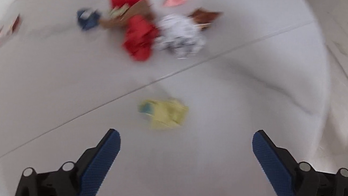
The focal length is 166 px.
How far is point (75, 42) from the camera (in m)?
0.256
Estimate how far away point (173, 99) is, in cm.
21.9
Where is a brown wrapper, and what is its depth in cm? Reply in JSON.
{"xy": [205, 16], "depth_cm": 27.0}
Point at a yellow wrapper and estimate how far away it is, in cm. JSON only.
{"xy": [165, 114], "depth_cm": 18.2}
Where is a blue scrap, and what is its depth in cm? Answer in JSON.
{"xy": [88, 18], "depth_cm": 24.2}
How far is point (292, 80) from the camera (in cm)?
24.0
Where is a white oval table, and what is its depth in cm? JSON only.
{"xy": [229, 101], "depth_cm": 22.2}
